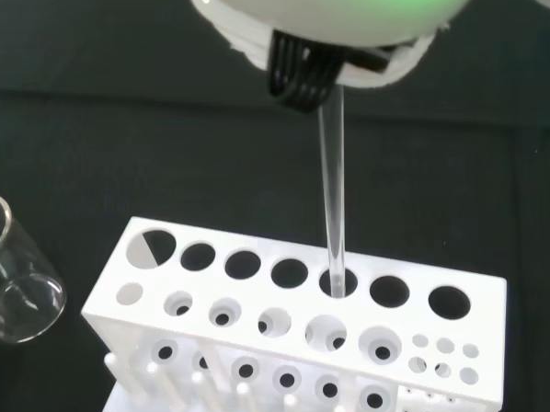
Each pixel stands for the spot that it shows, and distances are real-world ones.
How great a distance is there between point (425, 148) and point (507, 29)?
195 millimetres

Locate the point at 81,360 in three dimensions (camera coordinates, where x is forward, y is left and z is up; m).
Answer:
(0.405, 0.138, -0.110)

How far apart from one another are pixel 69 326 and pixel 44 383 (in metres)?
0.043

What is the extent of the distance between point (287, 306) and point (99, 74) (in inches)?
15.98

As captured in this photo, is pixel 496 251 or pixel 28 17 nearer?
pixel 496 251

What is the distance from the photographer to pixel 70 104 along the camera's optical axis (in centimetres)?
58.2

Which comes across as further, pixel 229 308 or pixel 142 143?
pixel 142 143

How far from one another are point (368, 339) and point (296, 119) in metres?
0.276

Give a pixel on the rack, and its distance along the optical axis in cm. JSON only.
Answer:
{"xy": [253, 337], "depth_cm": 30.4}

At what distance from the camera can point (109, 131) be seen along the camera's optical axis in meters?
0.551

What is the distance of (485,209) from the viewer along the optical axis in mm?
451

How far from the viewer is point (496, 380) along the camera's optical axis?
27.6cm

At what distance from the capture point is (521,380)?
0.366 metres

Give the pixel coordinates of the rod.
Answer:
[332, 193]

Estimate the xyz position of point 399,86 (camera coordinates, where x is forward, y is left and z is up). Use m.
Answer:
(0.550, -0.122, 0.117)

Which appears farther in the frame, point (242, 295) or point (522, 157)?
point (522, 157)

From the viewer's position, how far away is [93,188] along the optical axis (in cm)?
50.6

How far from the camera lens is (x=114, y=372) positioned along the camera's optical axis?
33.2cm

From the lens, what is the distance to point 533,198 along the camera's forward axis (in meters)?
0.453
